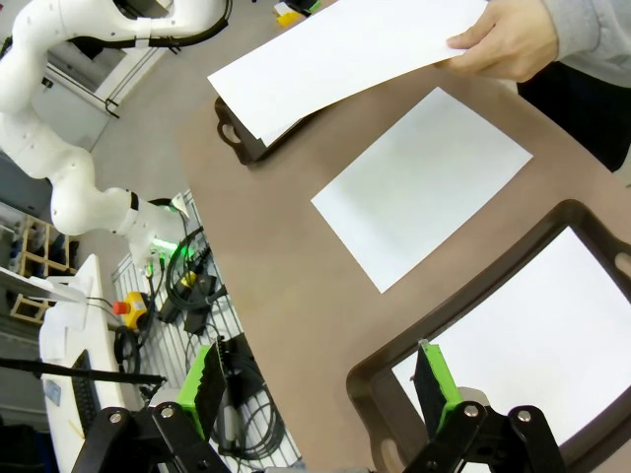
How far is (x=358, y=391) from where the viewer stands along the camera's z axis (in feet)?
1.421

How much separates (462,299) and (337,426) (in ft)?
0.794

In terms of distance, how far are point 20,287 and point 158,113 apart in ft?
8.257

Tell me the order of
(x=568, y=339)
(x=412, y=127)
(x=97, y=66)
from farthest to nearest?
(x=97, y=66)
(x=412, y=127)
(x=568, y=339)

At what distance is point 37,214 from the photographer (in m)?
2.934

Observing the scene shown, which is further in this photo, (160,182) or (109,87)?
(109,87)

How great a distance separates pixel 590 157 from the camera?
1.263 ft

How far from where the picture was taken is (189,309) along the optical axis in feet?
2.656

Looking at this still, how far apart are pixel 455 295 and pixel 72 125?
4.455 metres

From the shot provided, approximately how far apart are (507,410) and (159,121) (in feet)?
10.488

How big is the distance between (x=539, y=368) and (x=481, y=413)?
351mm

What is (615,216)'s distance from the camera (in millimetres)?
348

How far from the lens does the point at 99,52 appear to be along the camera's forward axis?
9.255ft

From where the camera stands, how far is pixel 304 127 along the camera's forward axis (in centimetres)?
66.6

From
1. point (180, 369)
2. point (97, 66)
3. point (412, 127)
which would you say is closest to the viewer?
point (412, 127)

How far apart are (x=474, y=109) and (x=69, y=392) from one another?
4.551 feet

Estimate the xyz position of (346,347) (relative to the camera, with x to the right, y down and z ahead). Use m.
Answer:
(0.041, 0.142, 0.486)

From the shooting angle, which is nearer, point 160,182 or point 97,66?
point 160,182

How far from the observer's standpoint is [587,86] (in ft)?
1.489

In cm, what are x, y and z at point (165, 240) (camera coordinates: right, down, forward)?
(-40.9, -1.3, 89.6)

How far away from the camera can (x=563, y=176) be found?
15.76 inches

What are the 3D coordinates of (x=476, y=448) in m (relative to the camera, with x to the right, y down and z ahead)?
(0.046, 0.059, 0.085)
